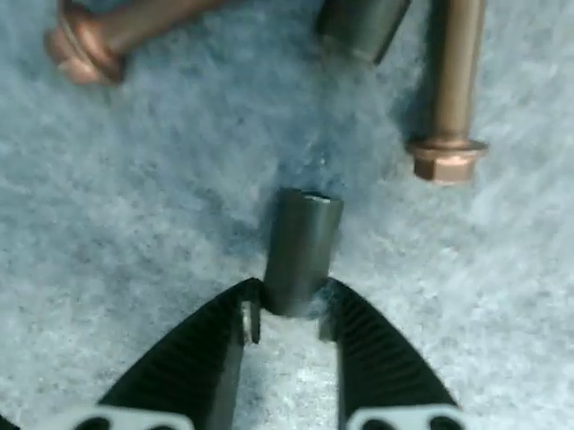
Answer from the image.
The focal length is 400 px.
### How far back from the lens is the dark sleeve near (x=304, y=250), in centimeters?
11 cm from the camera.

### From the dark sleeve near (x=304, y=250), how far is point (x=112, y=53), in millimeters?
approx 68 mm

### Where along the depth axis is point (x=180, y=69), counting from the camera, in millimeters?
108 mm or so.

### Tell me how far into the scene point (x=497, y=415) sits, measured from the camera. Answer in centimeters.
I'd estimate 16 cm.

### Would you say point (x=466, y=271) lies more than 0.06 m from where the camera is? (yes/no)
Yes

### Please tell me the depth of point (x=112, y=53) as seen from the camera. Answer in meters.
That's 0.10 m.

